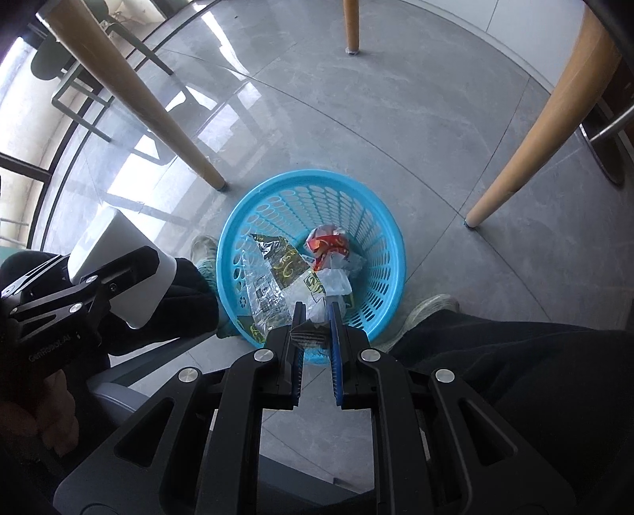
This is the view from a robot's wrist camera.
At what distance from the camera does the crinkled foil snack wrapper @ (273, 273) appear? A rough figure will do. Depth: 157 millimeters.
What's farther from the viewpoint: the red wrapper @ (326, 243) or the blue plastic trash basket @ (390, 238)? The farther one is the red wrapper.
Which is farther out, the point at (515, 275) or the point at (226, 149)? The farther one is the point at (226, 149).
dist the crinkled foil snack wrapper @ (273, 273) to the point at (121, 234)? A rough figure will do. I'd say 99 millimeters.
